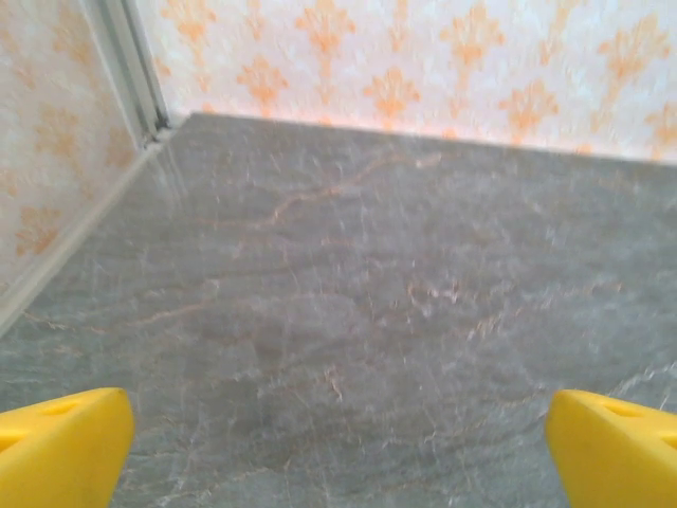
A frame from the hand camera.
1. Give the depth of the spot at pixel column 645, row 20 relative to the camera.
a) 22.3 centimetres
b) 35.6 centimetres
b
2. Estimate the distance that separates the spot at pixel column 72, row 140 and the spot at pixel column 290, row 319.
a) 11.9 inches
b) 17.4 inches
a
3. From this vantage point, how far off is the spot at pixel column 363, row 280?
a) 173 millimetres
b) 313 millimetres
b
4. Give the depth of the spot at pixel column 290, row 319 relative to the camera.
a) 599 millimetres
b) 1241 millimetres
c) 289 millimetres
c
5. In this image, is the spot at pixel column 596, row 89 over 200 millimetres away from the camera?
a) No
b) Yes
b
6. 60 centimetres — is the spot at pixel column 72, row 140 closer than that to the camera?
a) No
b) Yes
b
